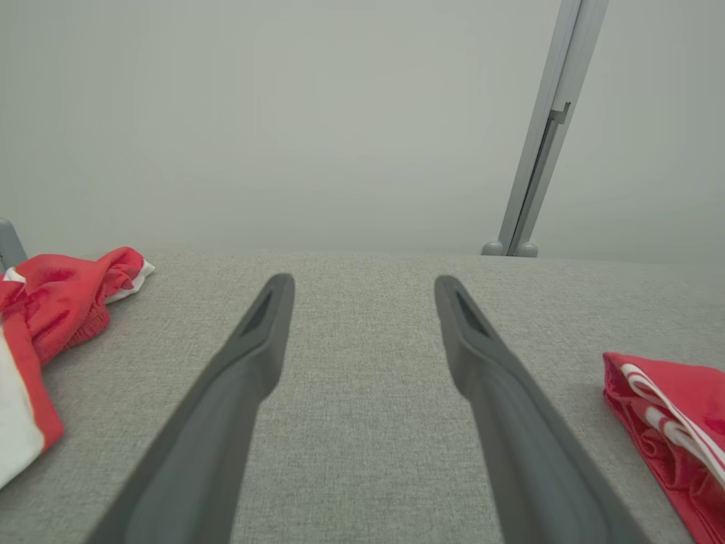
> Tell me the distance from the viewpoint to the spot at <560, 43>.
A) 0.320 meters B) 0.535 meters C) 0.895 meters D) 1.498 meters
B
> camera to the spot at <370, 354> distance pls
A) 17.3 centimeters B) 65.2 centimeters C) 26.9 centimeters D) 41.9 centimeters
C
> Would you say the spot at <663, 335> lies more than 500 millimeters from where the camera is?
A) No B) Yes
A
